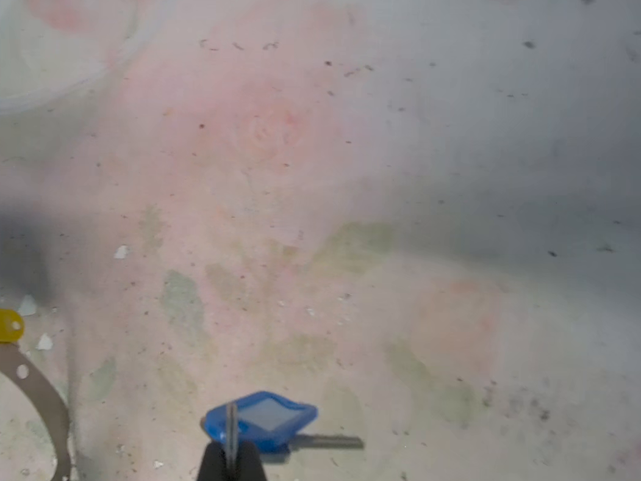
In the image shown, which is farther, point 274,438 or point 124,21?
point 124,21

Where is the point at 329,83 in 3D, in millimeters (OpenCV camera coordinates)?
(3, -95, 273)

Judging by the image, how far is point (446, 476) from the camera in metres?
0.227

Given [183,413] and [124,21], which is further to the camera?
[124,21]

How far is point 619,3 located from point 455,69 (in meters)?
0.077

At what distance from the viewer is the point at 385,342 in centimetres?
24.2

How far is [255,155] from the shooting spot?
0.903 ft

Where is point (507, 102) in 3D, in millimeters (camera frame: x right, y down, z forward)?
(96, -71, 251)

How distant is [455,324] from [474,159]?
0.276 feet

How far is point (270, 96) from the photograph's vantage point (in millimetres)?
280

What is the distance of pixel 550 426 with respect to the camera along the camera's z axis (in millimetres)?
224

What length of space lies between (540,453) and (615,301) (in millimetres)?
75

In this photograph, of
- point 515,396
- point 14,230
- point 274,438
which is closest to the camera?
point 274,438

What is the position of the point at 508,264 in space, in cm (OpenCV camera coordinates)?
(9.0, 1.1, 23.8)

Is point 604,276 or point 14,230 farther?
point 14,230

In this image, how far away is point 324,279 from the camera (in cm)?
25.3

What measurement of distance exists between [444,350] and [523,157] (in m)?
0.103

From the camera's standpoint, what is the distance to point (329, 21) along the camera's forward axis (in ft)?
0.920

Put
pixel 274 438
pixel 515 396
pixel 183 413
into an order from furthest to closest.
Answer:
pixel 183 413, pixel 515 396, pixel 274 438

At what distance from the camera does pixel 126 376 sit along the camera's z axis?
26.8 centimetres

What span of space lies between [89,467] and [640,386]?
0.312m

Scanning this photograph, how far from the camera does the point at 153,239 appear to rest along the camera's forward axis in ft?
0.921

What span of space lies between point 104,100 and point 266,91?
145mm
